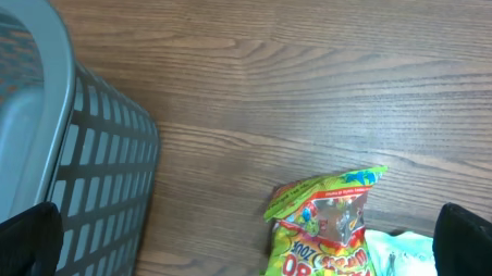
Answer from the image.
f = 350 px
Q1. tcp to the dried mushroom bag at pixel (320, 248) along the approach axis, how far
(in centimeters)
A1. 20.1 cm

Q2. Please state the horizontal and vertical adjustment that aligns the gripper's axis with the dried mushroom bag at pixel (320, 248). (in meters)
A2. right by 0.084 m, down by 0.242 m

